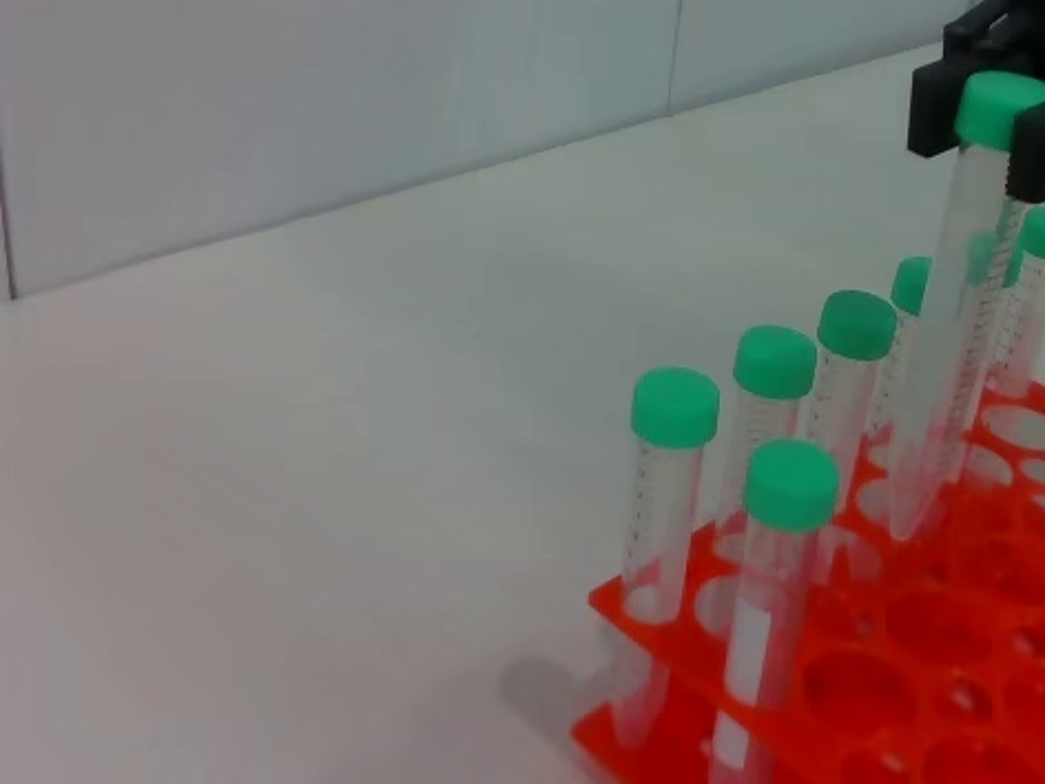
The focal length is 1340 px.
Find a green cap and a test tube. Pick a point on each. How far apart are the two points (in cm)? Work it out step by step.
Green cap: at (789, 494), depth ≈ 29.6 cm
Test tube: at (676, 401), depth ≈ 32.0 cm
Difference across the image ≈ 3.1 cm
Depth difference = 32.0 - 29.6 = 2.4 cm
Distance = √(difference across the image² + depth difference²) = √(3.1² + 2.4²) = 3.9 cm
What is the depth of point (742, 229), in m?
0.697
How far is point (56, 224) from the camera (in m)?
0.541
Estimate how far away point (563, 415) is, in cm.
52.1
